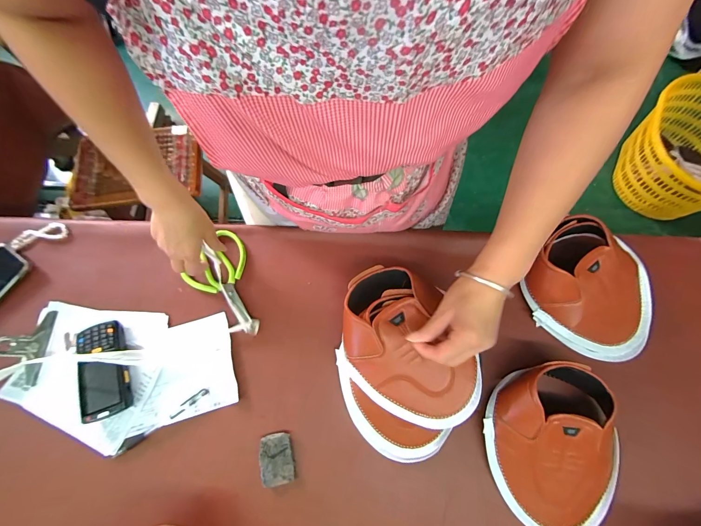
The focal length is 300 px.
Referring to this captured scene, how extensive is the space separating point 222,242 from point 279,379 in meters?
0.261

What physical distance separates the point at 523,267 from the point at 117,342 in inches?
24.22

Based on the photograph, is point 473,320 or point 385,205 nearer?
point 473,320

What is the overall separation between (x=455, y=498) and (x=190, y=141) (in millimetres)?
1050

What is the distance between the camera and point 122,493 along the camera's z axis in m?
0.467

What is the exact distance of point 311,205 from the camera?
38.3cm

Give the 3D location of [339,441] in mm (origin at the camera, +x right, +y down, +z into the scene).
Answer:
(-17, 279, 475)

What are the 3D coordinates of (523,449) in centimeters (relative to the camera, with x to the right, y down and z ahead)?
(25.6, 27.6, 44.9)

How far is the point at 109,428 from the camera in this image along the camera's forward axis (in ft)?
1.561

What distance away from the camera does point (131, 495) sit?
1.522ft

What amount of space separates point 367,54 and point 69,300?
25.57 inches

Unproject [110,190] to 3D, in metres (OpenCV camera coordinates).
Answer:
(-0.673, -0.203, 0.853)

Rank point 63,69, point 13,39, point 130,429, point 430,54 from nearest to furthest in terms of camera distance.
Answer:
point 430,54
point 13,39
point 63,69
point 130,429

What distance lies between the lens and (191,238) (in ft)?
1.466

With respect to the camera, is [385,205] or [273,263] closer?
[385,205]

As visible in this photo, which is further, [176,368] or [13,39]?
[176,368]

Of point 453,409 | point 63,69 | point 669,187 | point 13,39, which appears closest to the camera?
point 13,39

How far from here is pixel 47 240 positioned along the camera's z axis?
1.905ft

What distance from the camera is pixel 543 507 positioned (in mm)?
440

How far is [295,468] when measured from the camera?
0.461m

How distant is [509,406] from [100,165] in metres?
1.148

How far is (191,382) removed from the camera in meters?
0.495

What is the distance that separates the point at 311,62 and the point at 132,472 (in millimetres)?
610
